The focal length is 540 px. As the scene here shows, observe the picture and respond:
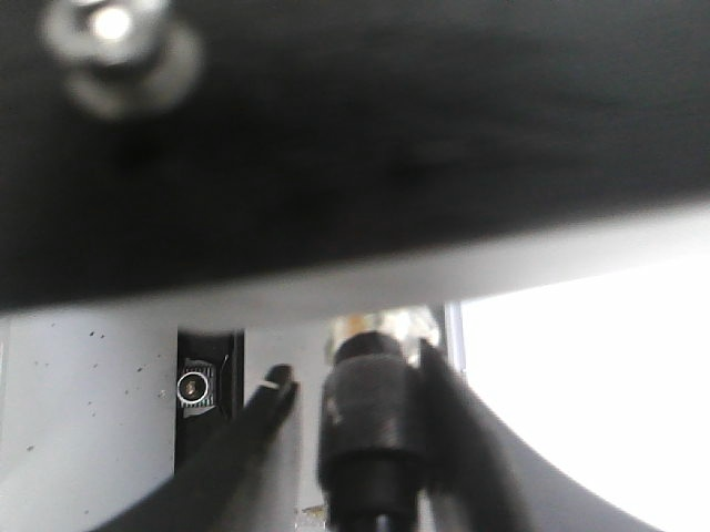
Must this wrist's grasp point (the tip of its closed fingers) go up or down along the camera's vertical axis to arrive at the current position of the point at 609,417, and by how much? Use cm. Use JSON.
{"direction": "down", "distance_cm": 7.0}

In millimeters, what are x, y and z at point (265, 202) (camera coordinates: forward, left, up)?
(67, 11, 6)

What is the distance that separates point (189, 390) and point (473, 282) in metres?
0.90

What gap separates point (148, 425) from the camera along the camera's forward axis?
0.79 m

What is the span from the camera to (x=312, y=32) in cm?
6.2

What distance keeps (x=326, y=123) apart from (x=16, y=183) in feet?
0.14

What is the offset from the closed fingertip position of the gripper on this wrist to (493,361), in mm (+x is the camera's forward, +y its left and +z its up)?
(304, -105, -51)

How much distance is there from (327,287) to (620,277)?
12.50 inches

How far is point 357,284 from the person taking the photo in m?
0.08

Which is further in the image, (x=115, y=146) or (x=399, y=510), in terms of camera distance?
(x=399, y=510)

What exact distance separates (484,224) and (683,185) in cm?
2.2

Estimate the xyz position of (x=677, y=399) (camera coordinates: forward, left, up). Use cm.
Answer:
(31.0, -18.3, -8.2)

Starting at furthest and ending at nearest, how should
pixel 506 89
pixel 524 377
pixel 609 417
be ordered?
pixel 524 377, pixel 609 417, pixel 506 89

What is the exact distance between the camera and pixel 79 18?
0.07m

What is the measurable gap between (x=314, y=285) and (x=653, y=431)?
31.8 cm

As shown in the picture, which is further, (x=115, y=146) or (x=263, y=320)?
(x=263, y=320)

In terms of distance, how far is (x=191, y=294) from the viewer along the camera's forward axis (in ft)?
0.24

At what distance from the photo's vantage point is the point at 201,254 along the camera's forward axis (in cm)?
7.0

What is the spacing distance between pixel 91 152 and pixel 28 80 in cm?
1.3

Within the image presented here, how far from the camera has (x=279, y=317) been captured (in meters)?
0.09

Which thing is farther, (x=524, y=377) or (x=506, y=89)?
(x=524, y=377)

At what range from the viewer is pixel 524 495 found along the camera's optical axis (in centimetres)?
6.7

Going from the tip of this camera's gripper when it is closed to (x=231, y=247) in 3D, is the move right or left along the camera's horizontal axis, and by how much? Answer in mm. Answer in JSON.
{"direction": "left", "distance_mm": 18}

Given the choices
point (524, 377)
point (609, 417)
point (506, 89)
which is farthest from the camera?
point (524, 377)

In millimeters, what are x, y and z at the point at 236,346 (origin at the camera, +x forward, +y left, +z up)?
(1059, 222, -180)

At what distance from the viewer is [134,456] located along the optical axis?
2.448 ft

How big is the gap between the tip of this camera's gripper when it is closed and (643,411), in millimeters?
275
